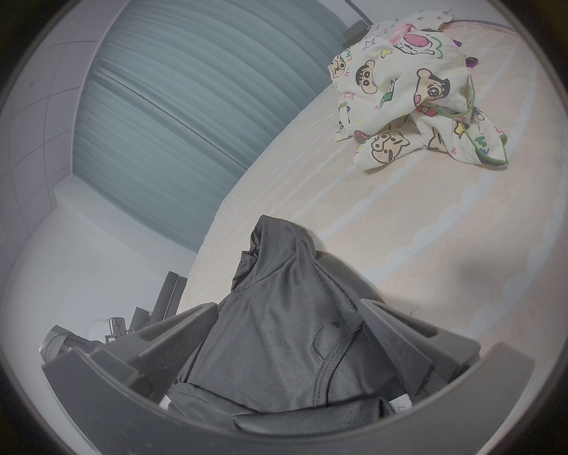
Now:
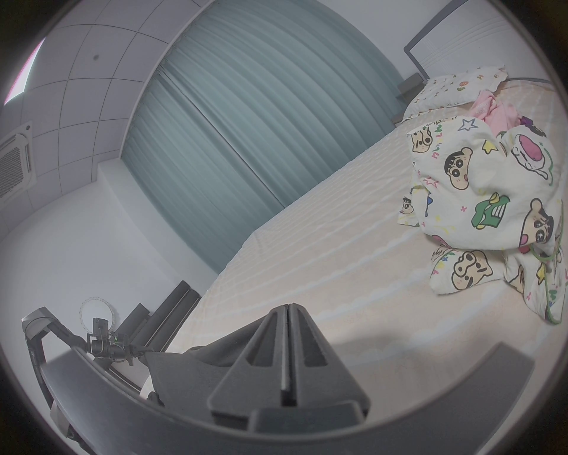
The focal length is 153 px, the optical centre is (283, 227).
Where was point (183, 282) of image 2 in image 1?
[170, 272]
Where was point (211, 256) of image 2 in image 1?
[190, 240]
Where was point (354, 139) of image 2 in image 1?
[304, 90]
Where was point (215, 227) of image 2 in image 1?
[185, 209]
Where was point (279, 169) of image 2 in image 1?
[234, 134]
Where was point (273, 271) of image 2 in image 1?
[243, 218]
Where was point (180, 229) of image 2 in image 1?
[151, 222]
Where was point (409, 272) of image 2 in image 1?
[345, 168]
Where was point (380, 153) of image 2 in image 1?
[326, 97]
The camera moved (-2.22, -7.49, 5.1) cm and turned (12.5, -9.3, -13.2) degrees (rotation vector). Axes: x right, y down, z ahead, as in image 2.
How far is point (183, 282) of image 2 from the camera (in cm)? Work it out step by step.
In image 1: (170, 272)
Lens distortion: too large to triangulate
Depth ~ 182.0 cm
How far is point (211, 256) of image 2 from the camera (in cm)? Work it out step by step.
In image 1: (190, 240)
Lens distortion: too large to triangulate
Depth ~ 216.5 cm
